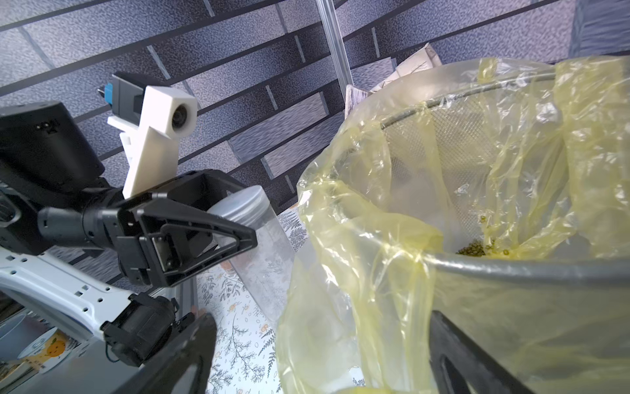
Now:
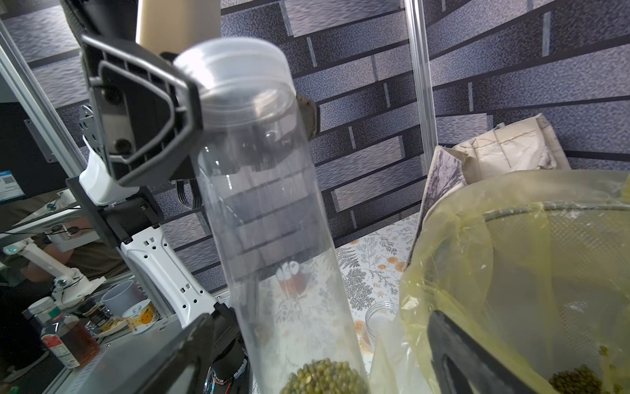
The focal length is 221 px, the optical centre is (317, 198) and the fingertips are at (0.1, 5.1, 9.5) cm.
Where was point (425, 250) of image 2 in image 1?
[328, 158]
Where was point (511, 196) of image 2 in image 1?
[400, 101]
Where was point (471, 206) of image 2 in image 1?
[370, 117]
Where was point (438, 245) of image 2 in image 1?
[341, 153]
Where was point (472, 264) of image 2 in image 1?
[372, 162]
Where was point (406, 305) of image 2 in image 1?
[301, 201]
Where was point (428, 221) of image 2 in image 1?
[334, 138]
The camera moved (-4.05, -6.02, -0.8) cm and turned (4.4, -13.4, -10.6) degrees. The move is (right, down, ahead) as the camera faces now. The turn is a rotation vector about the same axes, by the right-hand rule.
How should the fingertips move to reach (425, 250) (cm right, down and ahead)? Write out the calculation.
Same point in image 1: (328, 158)
Lens distortion: small, but non-square pixels can throw off triangulation
Depth ≈ 21.7 cm
Right of the camera ≈ 10.5 cm
Down from the camera ≈ 4.8 cm
Offset = (right, down, depth) - fingertips = (10.5, 4.8, 21.7) - (0.1, 5.1, 9.5) = (10.4, -0.3, 12.2) cm
If I closed now, would that point be between the fingertips? no
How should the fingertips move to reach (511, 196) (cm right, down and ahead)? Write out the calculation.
Same point in image 1: (400, 101)
Lens distortion: small, but non-square pixels can throw off triangulation
Depth ≈ 24.5 cm
Right of the camera = (x - centre x) * depth / focal length = (511 - 317) * 24.5 / 221 = 21.5 cm
Down from the camera = (y - centre y) * depth / focal length = (196 - 198) * 24.5 / 221 = -0.2 cm
Offset = (right, down, depth) - fingertips = (21.5, -0.2, 24.5) - (0.1, 5.1, 9.5) = (21.4, -5.3, 15.0) cm
If I closed now, would that point be between the fingertips? no
